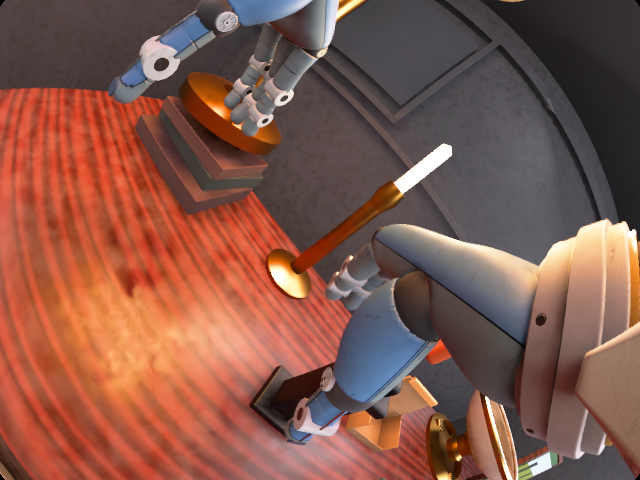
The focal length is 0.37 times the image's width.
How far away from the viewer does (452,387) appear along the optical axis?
1.939 m

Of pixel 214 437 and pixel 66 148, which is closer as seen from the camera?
pixel 214 437

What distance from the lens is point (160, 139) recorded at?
0.420m

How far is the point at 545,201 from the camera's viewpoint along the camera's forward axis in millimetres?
1286

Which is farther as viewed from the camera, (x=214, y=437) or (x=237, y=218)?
(x=237, y=218)

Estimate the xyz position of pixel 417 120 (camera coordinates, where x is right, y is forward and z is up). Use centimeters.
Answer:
(71.5, 150.0, 87.6)

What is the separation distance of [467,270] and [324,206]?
1.838 m

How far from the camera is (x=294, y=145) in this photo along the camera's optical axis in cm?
184.3

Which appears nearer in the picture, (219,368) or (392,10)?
(219,368)

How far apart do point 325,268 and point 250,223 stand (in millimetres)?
1490

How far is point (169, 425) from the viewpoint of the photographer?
0.623ft

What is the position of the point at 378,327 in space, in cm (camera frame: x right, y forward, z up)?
(2.9, 11.0, -4.3)

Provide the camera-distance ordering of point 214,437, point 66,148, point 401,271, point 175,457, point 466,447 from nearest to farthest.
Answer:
point 401,271 < point 175,457 < point 214,437 < point 66,148 < point 466,447

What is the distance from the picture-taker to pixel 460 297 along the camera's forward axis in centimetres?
7.9

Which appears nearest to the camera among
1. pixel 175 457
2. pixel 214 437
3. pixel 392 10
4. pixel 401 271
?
pixel 401 271

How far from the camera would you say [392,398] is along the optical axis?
17.42 inches

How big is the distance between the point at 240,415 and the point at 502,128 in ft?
6.918

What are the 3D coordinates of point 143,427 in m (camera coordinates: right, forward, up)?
(-0.208, 0.163, -0.221)

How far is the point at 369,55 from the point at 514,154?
52.27 inches

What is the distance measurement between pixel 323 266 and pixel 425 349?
1.943m

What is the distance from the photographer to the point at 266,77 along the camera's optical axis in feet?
0.861

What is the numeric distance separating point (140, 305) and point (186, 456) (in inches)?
8.49

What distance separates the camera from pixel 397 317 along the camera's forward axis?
0.105m
